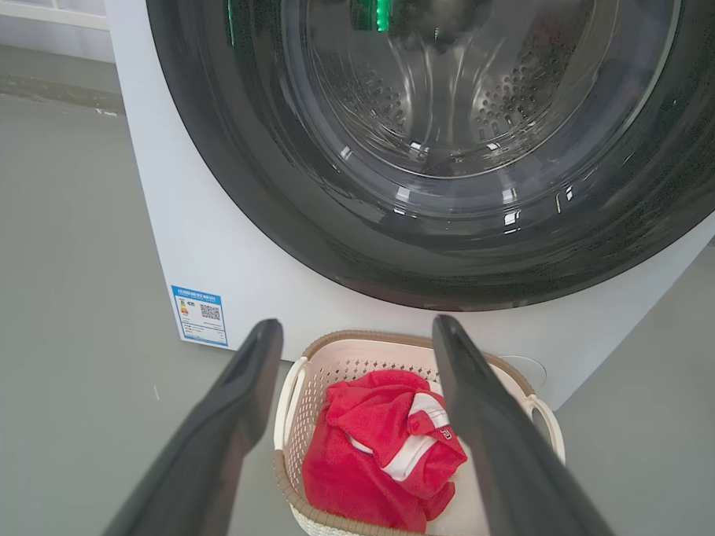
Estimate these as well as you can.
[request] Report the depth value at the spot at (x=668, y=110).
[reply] 12.1 inches
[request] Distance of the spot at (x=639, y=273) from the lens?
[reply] 15.0 inches
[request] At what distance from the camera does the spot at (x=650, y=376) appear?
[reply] 29.2 inches
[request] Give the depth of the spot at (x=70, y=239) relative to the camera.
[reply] 26.6 inches
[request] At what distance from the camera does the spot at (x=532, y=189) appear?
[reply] 15.4 inches
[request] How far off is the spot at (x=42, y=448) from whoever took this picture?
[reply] 17.1 inches
